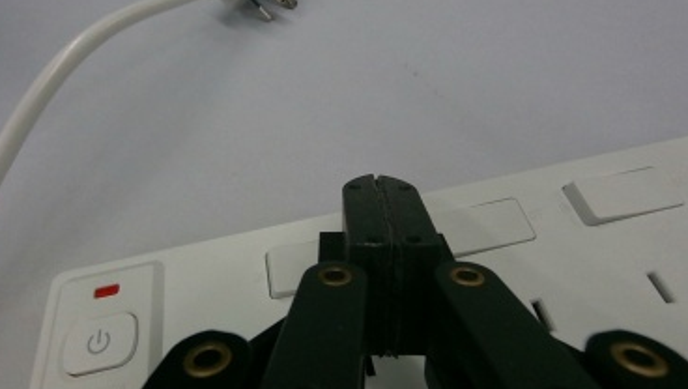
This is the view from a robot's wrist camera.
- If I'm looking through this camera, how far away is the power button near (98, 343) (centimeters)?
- The camera is 10.1 centimeters from the power button near (98, 343).
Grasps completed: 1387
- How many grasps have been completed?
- 1387 grasps have been completed.
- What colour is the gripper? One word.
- Black
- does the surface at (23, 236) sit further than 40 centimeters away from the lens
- nope
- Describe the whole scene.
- A white power strip with several switches and a power button lies across the lower part of a pale grey surface. A black gripper with brass-coloured rings at its joints reaches over it with its jaws closed. At the upper left, a white cable curves across the surface, and metal prongs show at the top edge.
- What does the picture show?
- A black gripper is held over a white power strip on a pale surface, with a white cable nearby.
